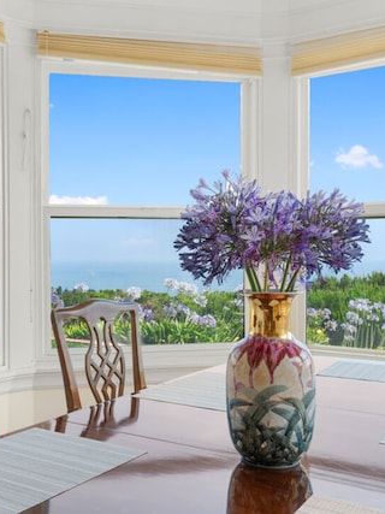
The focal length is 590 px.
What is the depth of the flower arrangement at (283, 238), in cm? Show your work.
Edge pixels: (181, 225), (364, 256)
Physical size ≈ 33.4 cm
Size in pixels = √((364 - 181)² + (256 - 225)²) = 186 px
Depth = focal length × physical size / size in pixels = 590 × 33.4 / 186 = 105.9 cm
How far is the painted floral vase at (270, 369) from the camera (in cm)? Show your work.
Edge pixels: (271, 292), (270, 468)
Physical size ≈ 32.7 cm
Size in pixels = √((271 - 270)² + (468 - 292)²) = 176 px
Depth = focal length × physical size / size in pixels = 590 × 32.7 / 176 = 109.6 cm
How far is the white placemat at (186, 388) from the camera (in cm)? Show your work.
Edge pixels: (138, 395), (225, 407)
Physical size ≈ 25.7 cm
Size in pixels = √((225 - 138)² + (407 - 395)²) = 88 px
Depth = focal length × physical size / size in pixels = 590 × 25.7 / 88 = 172.3 cm
